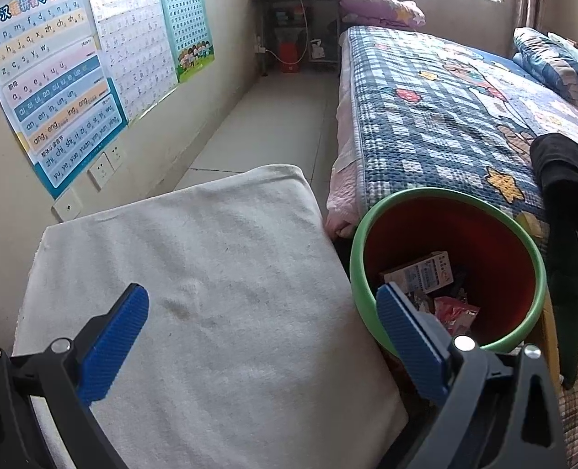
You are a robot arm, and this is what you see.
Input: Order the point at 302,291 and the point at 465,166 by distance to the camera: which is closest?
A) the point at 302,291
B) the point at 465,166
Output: A) the point at 302,291
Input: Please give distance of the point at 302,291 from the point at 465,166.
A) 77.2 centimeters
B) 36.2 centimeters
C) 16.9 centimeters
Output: B) 36.2 centimeters
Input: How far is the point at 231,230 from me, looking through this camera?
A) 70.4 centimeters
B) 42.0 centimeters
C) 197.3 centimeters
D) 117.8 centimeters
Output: B) 42.0 centimeters
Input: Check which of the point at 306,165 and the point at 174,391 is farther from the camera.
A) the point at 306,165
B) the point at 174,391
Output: A) the point at 306,165
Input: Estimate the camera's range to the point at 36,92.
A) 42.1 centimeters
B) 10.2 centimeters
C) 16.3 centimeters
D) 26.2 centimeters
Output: A) 42.1 centimeters
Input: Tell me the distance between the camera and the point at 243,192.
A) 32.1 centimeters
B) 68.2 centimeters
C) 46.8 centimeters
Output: C) 46.8 centimeters
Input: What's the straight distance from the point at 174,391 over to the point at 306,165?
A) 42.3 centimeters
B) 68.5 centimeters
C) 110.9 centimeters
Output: C) 110.9 centimeters
